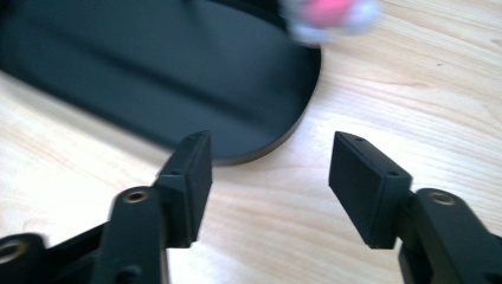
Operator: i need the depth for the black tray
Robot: about 21.8 centimeters
